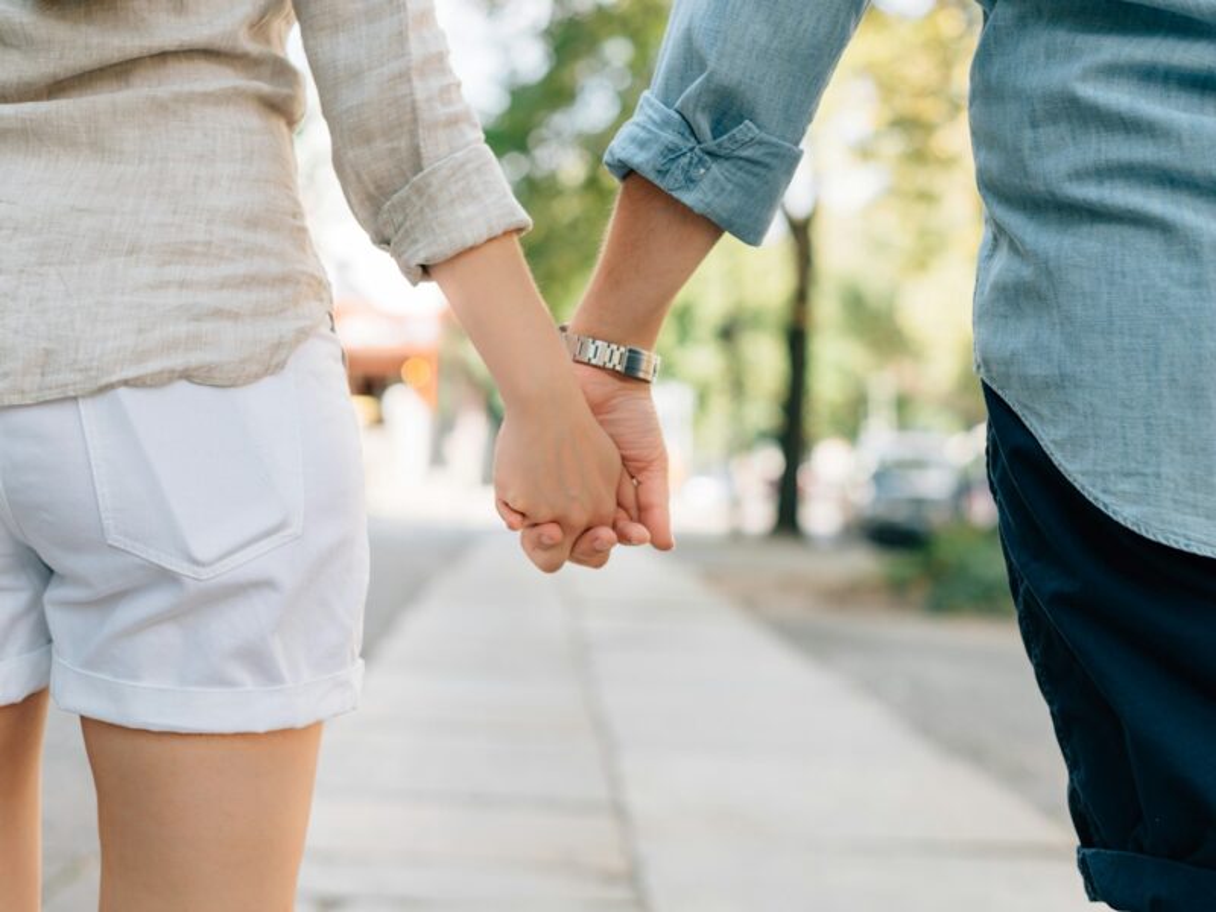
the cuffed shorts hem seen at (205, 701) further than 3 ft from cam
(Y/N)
Y

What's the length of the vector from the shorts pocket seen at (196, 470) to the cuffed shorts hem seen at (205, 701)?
0.5 ft

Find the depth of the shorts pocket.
5.3 ft

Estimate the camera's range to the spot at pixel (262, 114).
5.5 ft

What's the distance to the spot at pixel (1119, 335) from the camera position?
5.2 ft

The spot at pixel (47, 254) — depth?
5.2 ft

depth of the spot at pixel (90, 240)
5.2 ft

